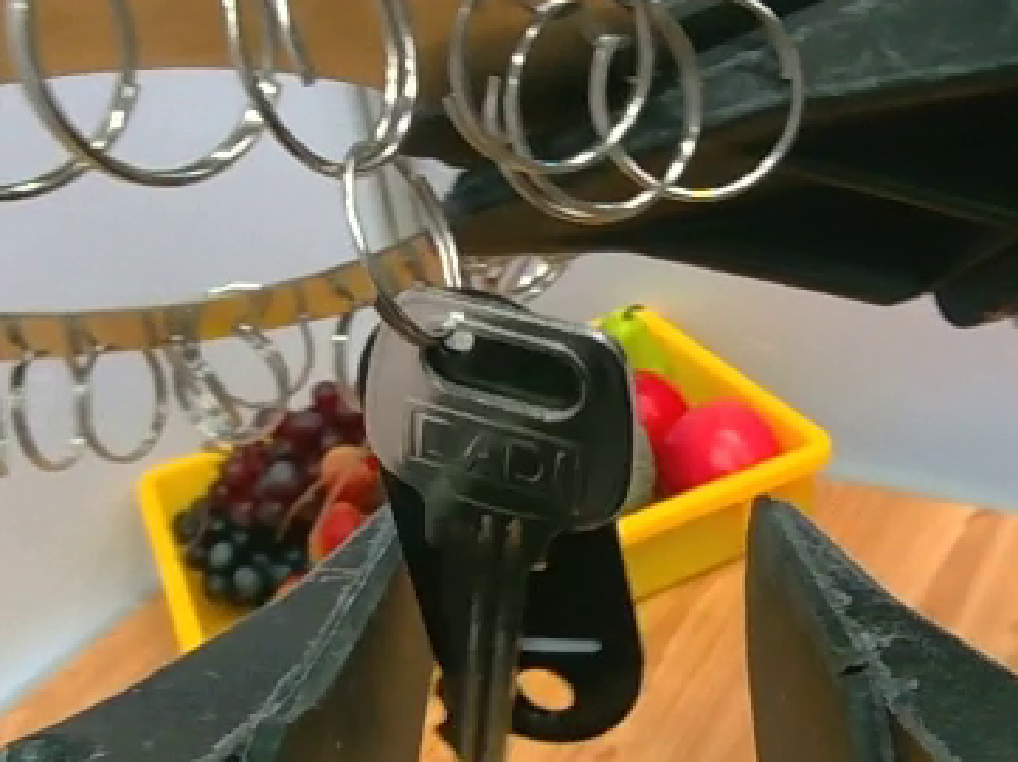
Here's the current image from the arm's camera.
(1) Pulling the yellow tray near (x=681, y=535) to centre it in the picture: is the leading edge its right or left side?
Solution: left
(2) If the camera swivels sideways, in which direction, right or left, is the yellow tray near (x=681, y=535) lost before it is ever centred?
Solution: left
